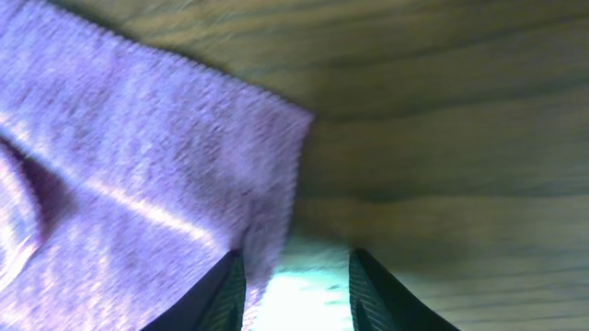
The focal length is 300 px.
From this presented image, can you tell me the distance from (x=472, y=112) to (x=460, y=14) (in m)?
0.03

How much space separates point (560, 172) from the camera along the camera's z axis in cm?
8.4

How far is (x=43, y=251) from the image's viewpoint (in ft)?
0.39

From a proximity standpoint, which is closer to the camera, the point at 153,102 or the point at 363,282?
the point at 363,282

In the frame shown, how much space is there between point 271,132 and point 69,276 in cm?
10.3

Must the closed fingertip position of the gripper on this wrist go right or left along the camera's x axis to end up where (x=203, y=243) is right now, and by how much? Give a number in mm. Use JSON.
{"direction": "left", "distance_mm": 31}

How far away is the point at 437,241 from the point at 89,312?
0.446ft

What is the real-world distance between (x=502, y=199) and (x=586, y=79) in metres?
0.04

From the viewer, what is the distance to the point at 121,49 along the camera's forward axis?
101 mm

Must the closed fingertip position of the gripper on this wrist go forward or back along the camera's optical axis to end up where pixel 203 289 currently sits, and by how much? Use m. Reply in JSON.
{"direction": "back", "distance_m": 0.025}

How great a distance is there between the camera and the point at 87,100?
0.10 m

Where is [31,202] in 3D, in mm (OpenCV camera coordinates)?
(-100, 15, 113)

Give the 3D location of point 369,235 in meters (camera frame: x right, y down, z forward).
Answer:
(0.025, 0.023, 0.096)

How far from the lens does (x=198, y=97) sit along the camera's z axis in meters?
0.10

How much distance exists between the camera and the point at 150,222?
109 mm

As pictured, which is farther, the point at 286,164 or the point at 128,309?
the point at 128,309

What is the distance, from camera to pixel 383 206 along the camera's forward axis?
94mm

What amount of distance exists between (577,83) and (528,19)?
0.02 meters

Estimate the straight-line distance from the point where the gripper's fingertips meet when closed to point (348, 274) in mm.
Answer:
20

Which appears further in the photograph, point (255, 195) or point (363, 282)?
point (255, 195)

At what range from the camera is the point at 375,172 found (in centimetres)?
9.3

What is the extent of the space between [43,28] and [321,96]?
10.1 cm

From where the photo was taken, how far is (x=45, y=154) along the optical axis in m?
0.11

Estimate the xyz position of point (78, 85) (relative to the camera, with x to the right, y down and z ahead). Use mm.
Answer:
(-76, -28, 105)

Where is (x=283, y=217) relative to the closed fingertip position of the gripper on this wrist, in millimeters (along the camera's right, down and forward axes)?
(-2, -17, 5)
